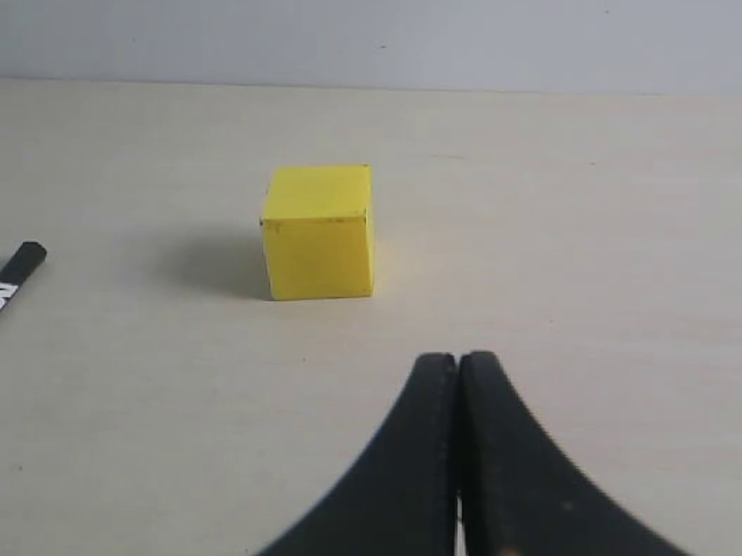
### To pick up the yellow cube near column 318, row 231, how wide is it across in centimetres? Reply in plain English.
The yellow cube near column 318, row 231: about 5.8 centimeters.

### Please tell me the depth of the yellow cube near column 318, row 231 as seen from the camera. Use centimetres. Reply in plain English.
I'd estimate 37.3 centimeters.

